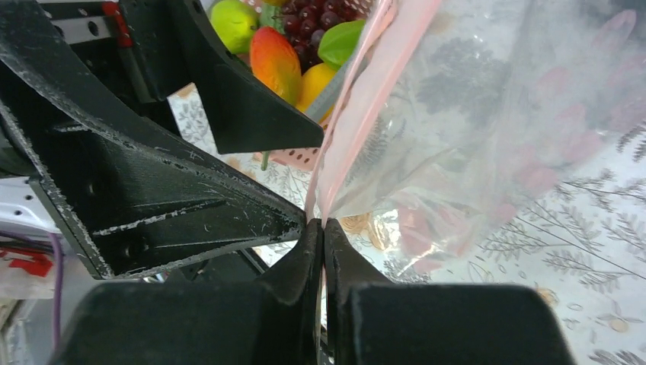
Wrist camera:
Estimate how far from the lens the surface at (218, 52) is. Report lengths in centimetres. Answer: About 20 centimetres
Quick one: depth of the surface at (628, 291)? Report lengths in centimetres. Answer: About 24 centimetres
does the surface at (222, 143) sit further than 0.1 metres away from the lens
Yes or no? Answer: Yes
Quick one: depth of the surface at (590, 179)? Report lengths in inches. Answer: About 10 inches
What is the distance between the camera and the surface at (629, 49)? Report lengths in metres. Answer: About 0.27 metres
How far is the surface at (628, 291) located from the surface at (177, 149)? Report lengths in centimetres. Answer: About 31 centimetres
